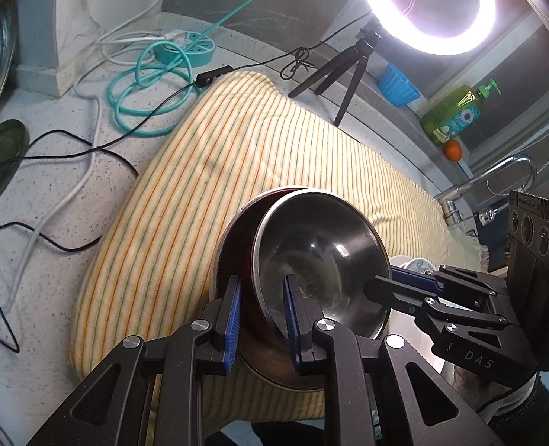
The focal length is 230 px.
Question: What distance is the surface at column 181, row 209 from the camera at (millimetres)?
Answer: Approximately 194 millimetres

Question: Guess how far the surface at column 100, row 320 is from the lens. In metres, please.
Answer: Approximately 0.128 metres

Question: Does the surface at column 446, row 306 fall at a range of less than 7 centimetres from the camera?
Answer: No

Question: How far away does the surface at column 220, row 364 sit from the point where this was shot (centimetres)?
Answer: Approximately 6.6 centimetres

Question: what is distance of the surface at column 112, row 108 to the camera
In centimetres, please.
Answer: Approximately 22.1 centimetres

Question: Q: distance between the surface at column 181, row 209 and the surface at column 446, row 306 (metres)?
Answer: Approximately 0.220 metres

